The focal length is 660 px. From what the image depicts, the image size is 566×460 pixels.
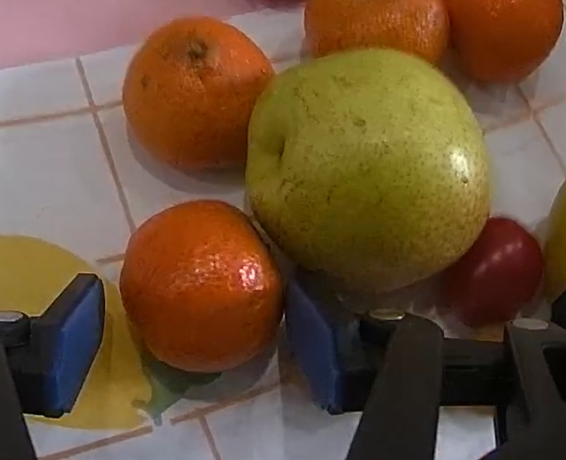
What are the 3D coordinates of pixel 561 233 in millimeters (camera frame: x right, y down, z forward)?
(80, 3, 177)

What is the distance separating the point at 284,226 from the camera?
0.156 m

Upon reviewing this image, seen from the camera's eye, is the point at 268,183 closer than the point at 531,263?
Yes

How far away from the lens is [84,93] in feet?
0.652

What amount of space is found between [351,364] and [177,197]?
0.330ft

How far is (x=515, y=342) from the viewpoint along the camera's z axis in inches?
3.83

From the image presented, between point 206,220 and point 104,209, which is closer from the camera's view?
point 206,220

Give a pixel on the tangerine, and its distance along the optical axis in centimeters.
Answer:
[200,286], 14.8 centimeters

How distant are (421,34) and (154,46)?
0.080 meters

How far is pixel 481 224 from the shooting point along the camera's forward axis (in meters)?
0.171

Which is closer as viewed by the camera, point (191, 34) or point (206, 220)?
point (206, 220)

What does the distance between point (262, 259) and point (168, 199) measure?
1.97 inches

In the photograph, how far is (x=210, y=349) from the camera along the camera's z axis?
0.502 ft

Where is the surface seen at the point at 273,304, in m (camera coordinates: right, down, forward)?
(-0.002, 0.018, 0.158)

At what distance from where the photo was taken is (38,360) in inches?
3.93

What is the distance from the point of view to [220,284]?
149 millimetres

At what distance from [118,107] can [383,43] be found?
0.085 metres

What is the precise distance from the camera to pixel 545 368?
0.089 metres
